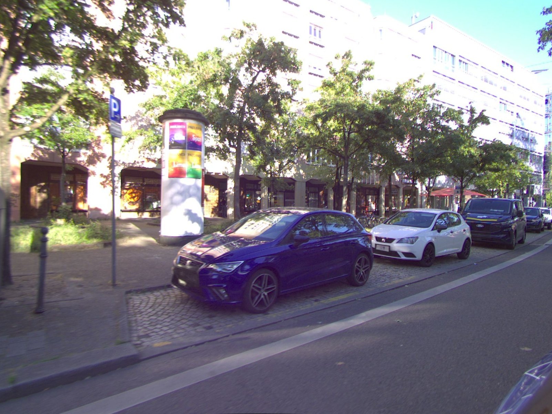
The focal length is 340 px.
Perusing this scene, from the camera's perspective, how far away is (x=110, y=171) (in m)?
21.2

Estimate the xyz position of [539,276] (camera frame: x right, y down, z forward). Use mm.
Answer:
(5747, 1469, 7790)

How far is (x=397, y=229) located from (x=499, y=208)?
7.64 metres

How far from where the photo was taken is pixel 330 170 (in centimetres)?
2685

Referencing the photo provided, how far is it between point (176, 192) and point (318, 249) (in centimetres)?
638

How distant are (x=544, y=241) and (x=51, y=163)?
26.7 m

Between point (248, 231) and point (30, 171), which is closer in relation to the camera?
point (248, 231)

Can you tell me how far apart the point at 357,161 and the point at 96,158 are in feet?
56.5

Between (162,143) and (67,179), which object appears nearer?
(162,143)

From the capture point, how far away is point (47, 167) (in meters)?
21.3

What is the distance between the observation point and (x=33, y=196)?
20.7m

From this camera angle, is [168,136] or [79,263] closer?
[79,263]

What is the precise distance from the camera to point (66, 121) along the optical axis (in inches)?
244

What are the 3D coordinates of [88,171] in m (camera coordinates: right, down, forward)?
(-11.46, -2.07, 20.37)

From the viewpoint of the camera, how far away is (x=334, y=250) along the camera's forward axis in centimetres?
596

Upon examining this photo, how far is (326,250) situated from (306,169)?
2531cm

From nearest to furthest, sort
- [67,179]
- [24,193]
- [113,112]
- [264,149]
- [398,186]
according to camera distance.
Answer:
[113,112] < [264,149] < [24,193] < [67,179] < [398,186]

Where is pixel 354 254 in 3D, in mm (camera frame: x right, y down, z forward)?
(1433, 839, 6404)

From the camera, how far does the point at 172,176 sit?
10.7 meters

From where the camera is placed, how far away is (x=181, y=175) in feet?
34.9

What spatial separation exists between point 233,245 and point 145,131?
51.9 feet

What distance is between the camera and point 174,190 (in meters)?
10.6

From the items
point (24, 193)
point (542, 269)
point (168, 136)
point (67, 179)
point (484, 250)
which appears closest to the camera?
point (542, 269)
